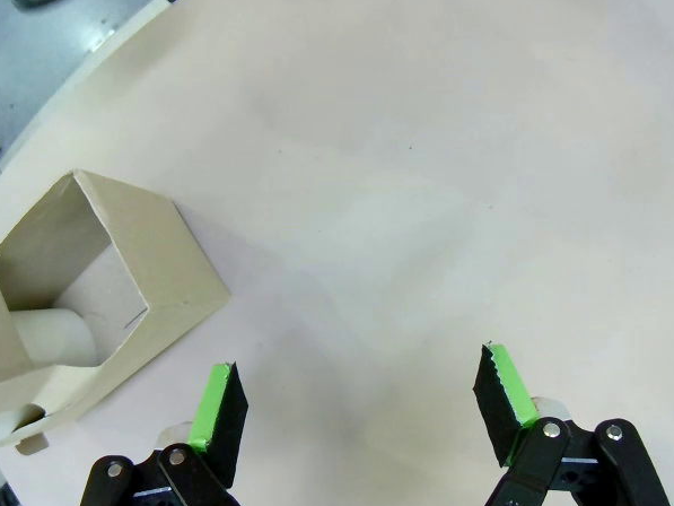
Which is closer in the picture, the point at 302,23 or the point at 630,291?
the point at 630,291

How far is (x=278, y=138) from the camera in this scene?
0.254 metres

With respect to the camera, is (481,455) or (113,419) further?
(113,419)

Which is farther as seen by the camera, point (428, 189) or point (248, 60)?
point (248, 60)

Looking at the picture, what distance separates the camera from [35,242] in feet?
0.646

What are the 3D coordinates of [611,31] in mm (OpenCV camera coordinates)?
(209, -171, 229)

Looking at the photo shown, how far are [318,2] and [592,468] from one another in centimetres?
30.8

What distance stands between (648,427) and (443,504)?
0.154 m

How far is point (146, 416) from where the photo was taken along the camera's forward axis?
0.251 metres

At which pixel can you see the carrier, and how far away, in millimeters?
(162,252), 201 millimeters

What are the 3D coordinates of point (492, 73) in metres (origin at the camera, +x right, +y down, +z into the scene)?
(0.102, -0.118, 0.239)

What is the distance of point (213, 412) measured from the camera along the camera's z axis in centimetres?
10.5

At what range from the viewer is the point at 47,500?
258 mm

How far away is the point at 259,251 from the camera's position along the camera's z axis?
250 millimetres

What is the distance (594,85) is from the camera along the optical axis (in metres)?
0.229

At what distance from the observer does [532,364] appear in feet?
0.727

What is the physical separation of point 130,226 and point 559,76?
27.9 cm

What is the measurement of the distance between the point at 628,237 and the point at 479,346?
124mm
